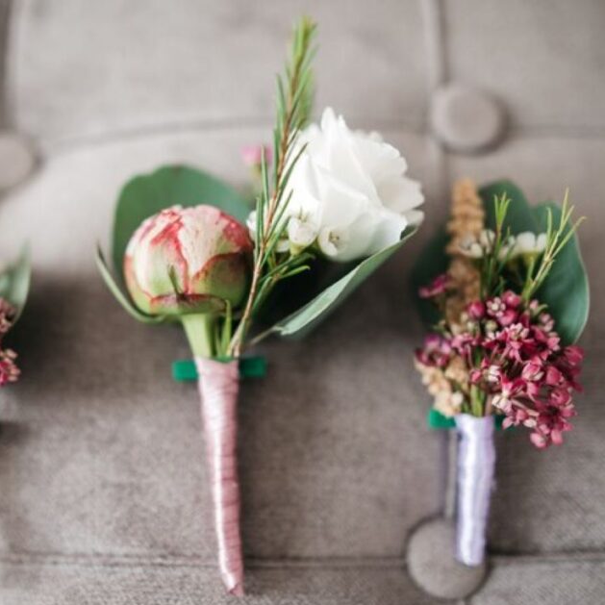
Question: Does the camera see point column 512, row 508 from a shorter distance than the boutonniere @ column 259, row 255? Write 1 for yes and 0 for no.
Answer: 0

Question: Seen from the camera, which is farther off, the rosemary sprig @ column 279, row 180 or point column 531, row 113?
Answer: point column 531, row 113

Question: Give me the depth of point column 94, row 119.
Answer: 26.3 centimeters

Question: What's the camera depth reading for point column 180, row 404?
Answer: 22.0 centimeters

Question: What's the length of the vector from the boutonniere @ column 259, row 255 to the rosemary sprig @ column 279, row 180?
Answer: 1.7 centimeters

